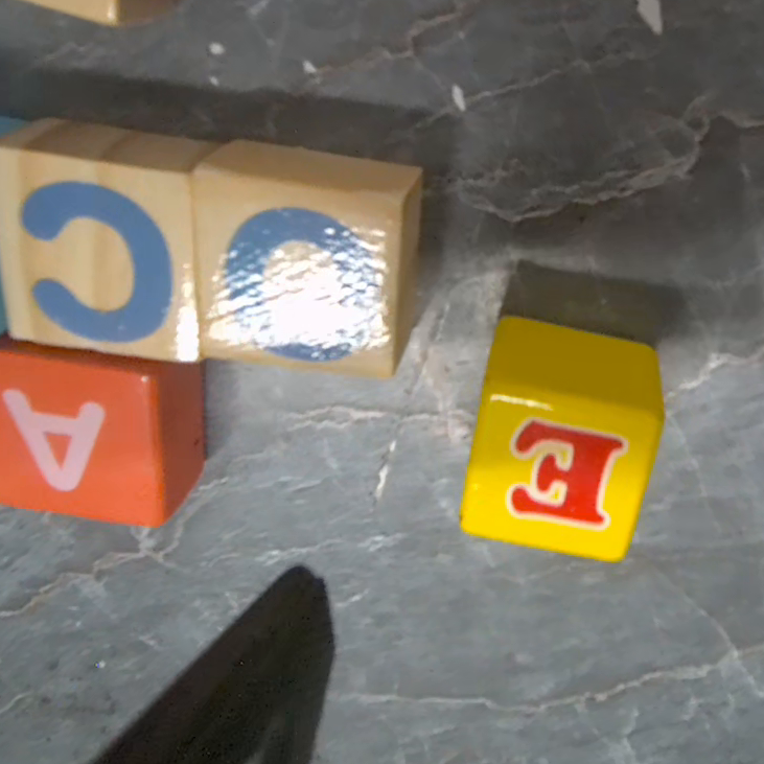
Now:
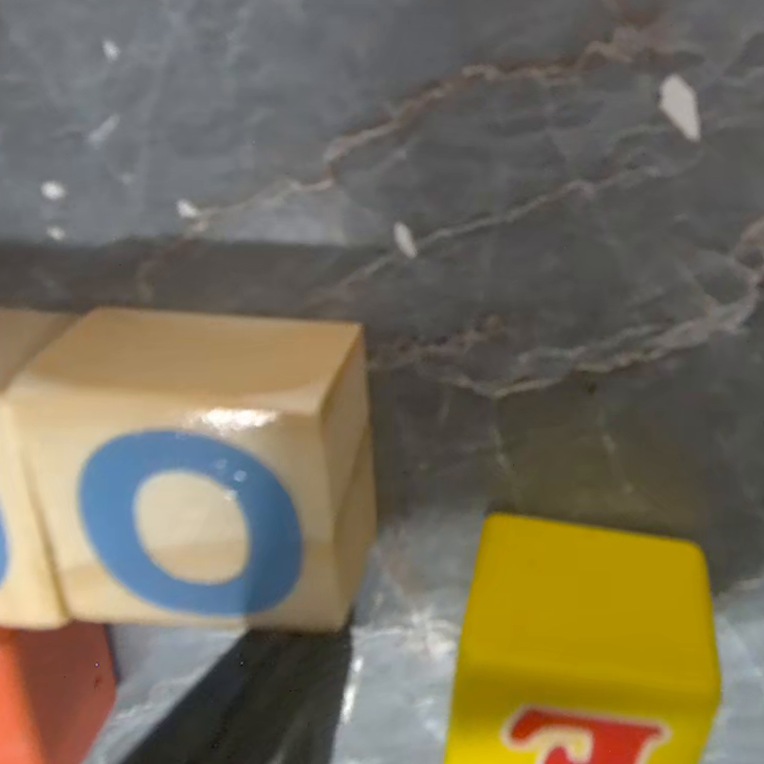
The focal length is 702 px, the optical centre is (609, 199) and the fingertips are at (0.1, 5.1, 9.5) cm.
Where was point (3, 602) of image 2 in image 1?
[158, 340]
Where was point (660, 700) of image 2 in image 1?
[622, 419]
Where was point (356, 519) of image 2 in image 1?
[409, 308]
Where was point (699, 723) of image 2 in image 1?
[649, 442]
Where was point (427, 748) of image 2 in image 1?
[439, 526]
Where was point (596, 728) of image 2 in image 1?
[576, 441]
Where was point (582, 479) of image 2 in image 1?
[571, 291]
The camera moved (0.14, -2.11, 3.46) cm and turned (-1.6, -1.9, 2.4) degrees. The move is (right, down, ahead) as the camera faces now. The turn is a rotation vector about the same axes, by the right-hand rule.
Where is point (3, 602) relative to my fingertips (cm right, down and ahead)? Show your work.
Match in image 1: (158, 340)
Lens distortion: small
Without the rotation = (158, 340) rotated by (1.6, 1.9, -2.4) degrees = (198, 335)
Disparity in y = 335 - 602 = -267 px
Pixels from centre = 335 - 199 = 136 px
Depth = (focal length × move down - pixels from centre × move ahead) / disparity = (702 × (-2.11) - 136 × 3.46) / (-267) = (-1481.22 - 470.56) / (-267) = -1951.78 / (-267) = 7.3 cm
Right of the camera ≈ -6.3 cm
Down from the camera ≈ 3.9 cm
Offset = (right, down, depth) - fingertips = (-6.3, 3.9, 7.3) - (0.1, 5.1, 9.5) = (-6.4, -1.2, -2.2) cm
Is that point where the fingertips would close? no
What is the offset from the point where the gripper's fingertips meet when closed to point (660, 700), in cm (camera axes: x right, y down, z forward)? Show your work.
Match in image 1: (622, 419)
Lens distortion: small
Without the rotation = (622, 419) rotated by (1.6, 1.9, -2.4) degrees = (654, 397)
Disparity in y = 397 - 700 = -303 px
Pixels from centre = 397 - 199 = 198 px
Depth = (focal length × move down - pixels from centre × move ahead) / disparity = (702 × (-2.11) - 198 × 3.46) / (-303) = (-1481.22 - 685.08) / (-303) = -2166.3 / (-303) = 7.1 cm
Right of the camera ≈ 0.5 cm
Down from the camera ≈ 4.8 cm
Offset = (right, down, depth) - fingertips = (0.5, 4.8, 7.1) - (0.1, 5.1, 9.5) = (0.4, -0.3, -2.4) cm
Is that point where the fingertips would close? maybe
